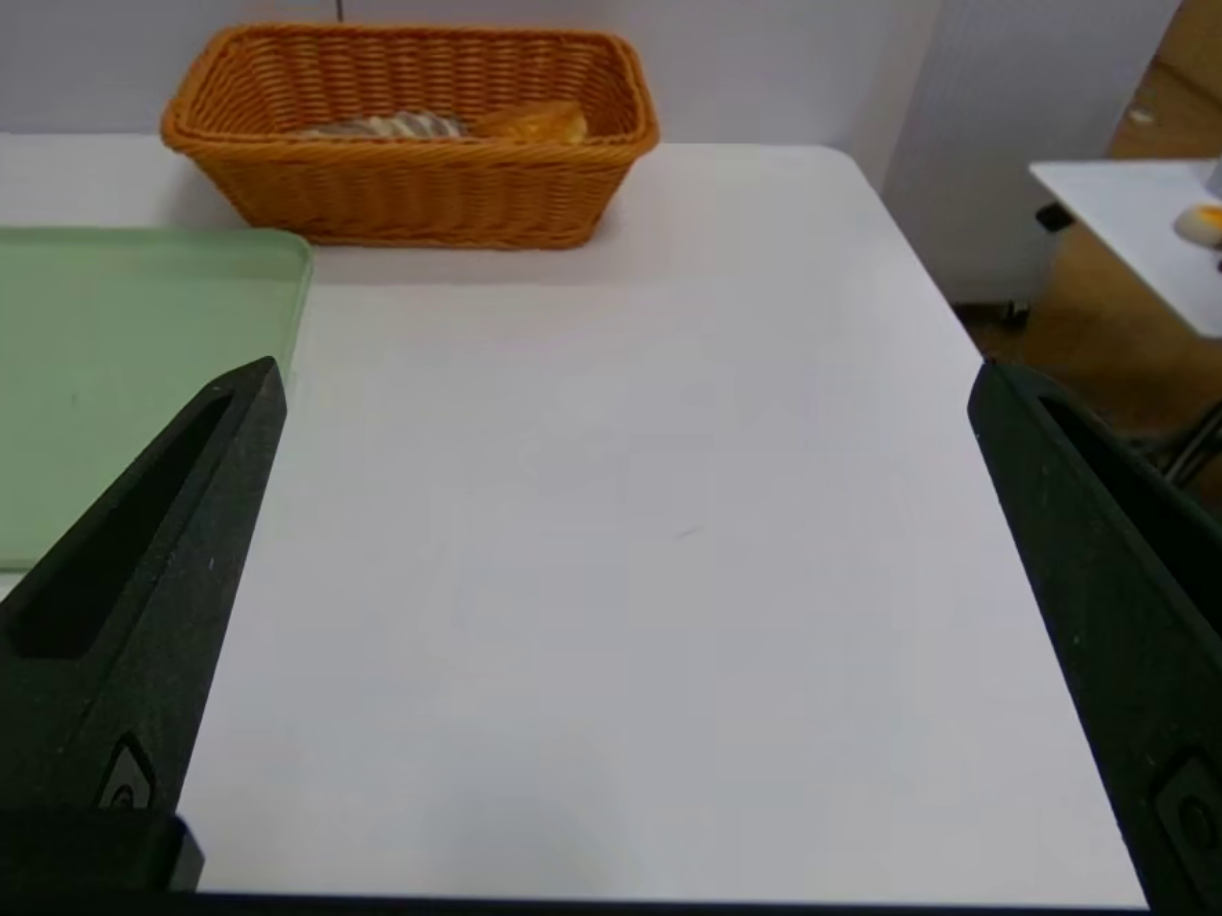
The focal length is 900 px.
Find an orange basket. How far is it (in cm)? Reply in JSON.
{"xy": [284, 79], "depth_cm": 67.1}
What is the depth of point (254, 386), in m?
0.116
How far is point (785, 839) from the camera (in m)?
0.308
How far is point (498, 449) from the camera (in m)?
0.458
